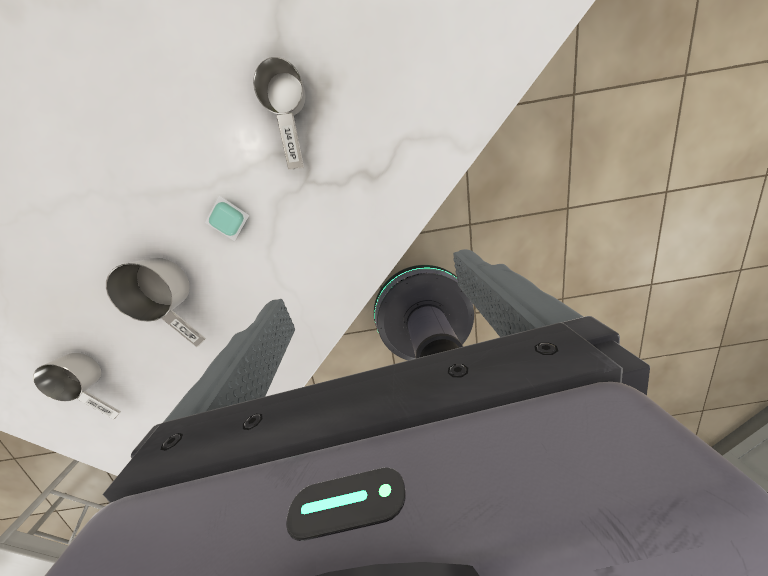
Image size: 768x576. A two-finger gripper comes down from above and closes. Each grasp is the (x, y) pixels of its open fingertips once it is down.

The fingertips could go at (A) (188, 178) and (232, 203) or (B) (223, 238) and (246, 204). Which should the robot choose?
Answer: B

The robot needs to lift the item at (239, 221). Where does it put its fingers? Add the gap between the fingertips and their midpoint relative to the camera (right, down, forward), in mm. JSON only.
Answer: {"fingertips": [[209, 207], [250, 230]], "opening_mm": 60, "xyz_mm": [-214, -96, 401]}

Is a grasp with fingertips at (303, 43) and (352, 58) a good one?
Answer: No

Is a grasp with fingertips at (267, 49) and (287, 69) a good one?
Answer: No

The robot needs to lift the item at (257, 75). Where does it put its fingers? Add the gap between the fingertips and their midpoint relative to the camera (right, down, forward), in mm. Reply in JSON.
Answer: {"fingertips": [[255, 64], [283, 88]], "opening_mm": 38, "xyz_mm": [-137, -255, 346]}

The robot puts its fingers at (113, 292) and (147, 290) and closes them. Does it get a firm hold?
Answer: Yes

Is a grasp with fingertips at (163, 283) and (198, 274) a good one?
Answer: Yes

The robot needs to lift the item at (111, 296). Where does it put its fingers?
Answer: [[166, 294], [166, 326]]

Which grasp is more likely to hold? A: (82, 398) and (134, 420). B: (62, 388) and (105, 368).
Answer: B

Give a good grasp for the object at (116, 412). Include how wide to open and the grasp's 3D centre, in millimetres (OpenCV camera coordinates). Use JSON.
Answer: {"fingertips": [[54, 352], [92, 392]], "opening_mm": 84, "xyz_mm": [-502, 137, 466]}

